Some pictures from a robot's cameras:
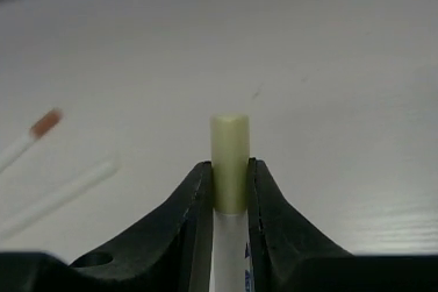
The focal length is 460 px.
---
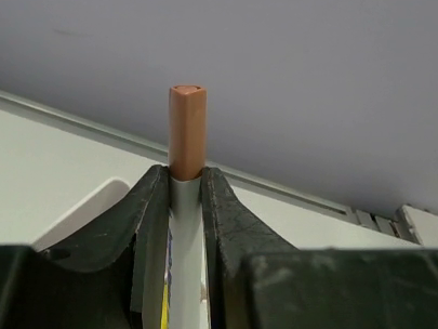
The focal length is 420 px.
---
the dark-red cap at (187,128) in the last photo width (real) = 1.1 cm
